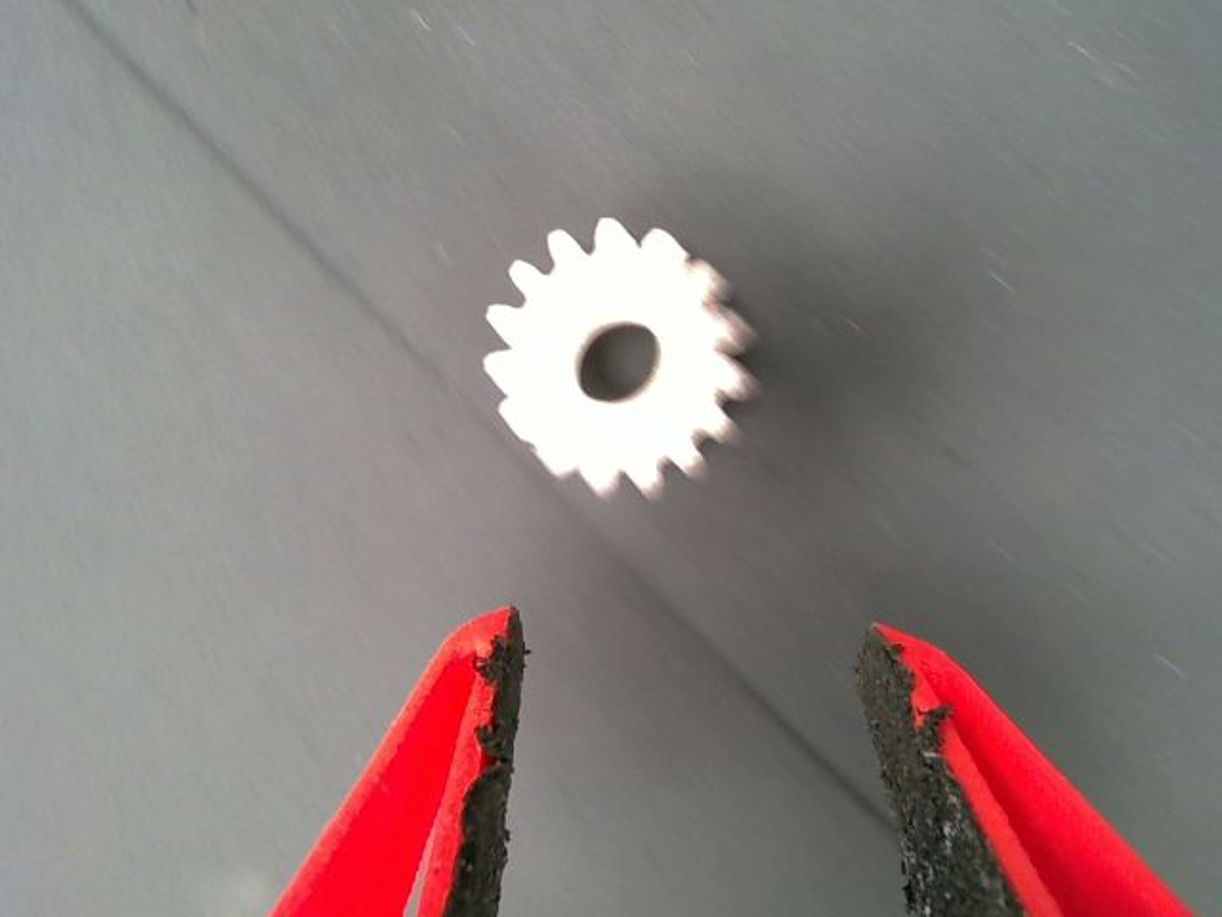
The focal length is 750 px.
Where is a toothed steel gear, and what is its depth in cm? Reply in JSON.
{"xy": [646, 285], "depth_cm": 12.2}
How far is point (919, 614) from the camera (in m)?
0.141
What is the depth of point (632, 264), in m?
0.121
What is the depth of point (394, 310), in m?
0.139
